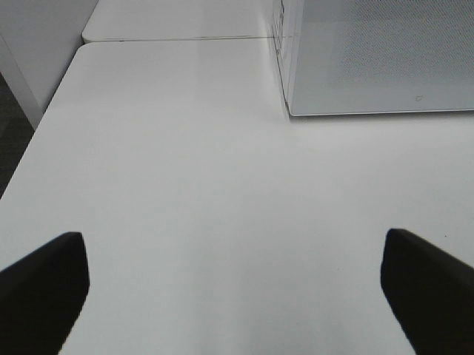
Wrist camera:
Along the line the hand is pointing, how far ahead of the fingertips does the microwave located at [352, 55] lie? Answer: Approx. 12in.
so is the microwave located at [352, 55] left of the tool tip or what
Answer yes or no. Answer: no
